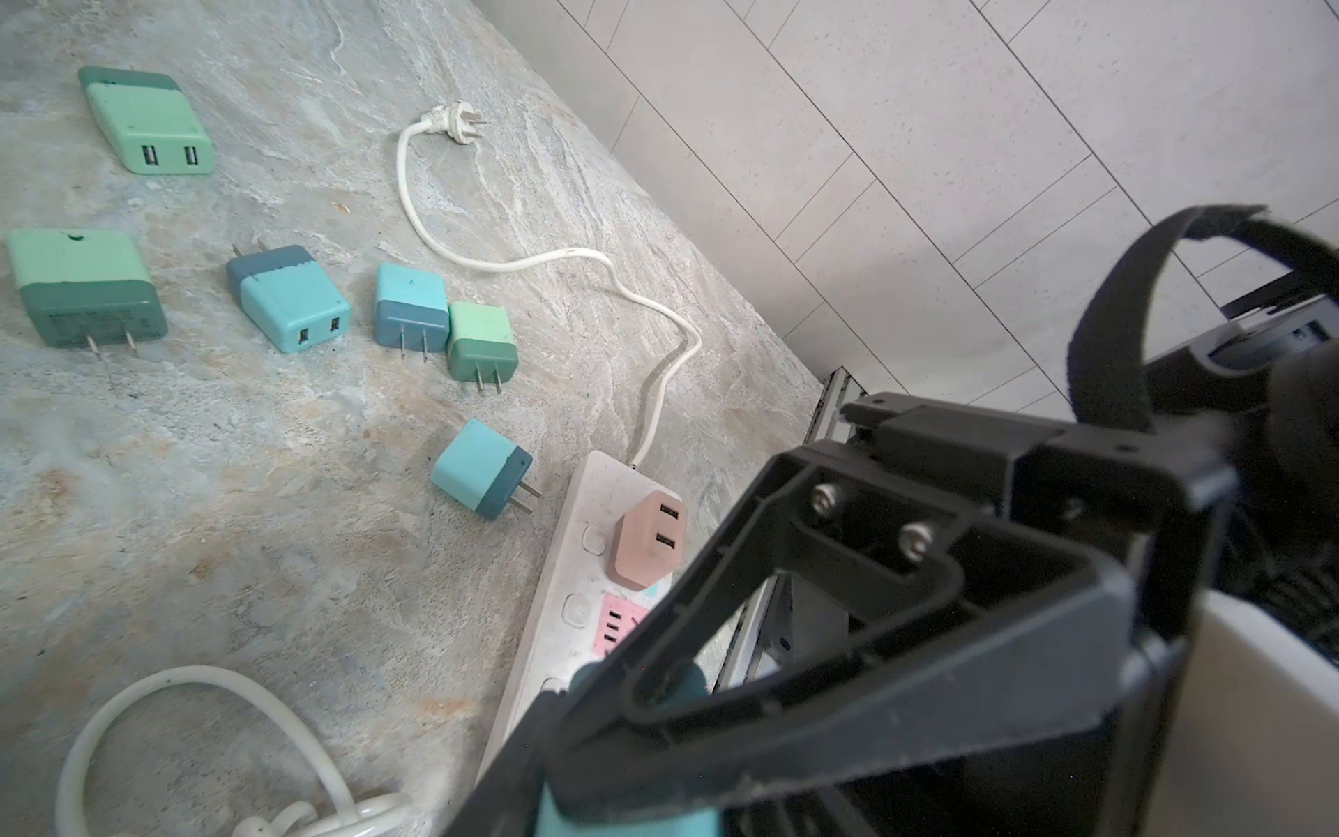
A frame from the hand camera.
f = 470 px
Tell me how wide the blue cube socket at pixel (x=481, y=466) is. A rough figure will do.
About 5 centimetres.
